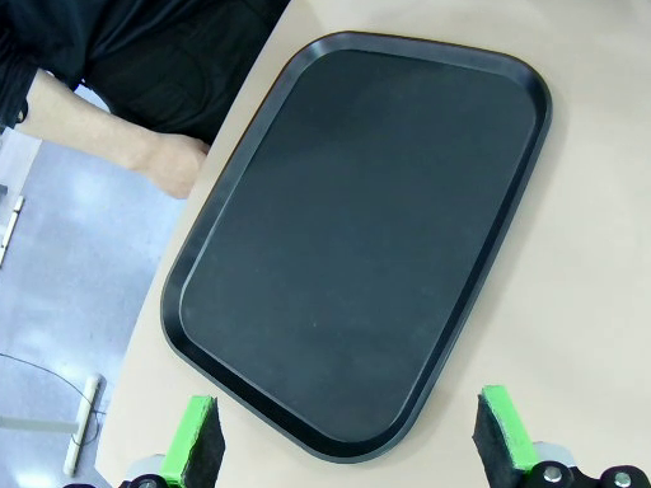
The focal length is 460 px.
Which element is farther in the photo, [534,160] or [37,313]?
[37,313]

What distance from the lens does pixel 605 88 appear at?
306 mm

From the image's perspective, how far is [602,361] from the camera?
25.1 cm

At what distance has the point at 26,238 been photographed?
2.394 metres

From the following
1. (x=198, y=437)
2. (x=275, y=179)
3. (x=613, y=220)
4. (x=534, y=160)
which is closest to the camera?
(x=198, y=437)

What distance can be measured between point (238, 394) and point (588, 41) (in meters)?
0.418

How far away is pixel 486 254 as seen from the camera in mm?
300

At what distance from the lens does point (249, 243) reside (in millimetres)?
404

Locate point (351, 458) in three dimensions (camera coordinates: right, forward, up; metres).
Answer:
(0.017, 0.290, -0.146)

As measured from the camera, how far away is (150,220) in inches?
72.24

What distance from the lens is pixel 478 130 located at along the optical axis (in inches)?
13.44

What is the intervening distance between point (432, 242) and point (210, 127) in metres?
0.379

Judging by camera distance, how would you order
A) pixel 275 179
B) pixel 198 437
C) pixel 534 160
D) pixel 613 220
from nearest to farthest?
1. pixel 198 437
2. pixel 613 220
3. pixel 534 160
4. pixel 275 179

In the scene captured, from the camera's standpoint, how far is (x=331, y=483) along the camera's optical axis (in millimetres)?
303

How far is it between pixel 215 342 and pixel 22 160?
10.622ft

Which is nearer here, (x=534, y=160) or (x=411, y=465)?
(x=411, y=465)

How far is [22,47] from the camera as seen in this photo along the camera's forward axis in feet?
1.375

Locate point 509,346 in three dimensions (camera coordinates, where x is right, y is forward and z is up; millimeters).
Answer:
(122, 283, -67)

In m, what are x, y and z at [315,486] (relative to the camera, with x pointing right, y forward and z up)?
(-0.009, 0.307, -0.178)

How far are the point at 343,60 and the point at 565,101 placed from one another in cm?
21.4

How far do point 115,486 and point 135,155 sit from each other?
1.261ft

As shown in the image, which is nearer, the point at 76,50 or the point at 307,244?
the point at 307,244

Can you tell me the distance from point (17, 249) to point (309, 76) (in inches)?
108.37
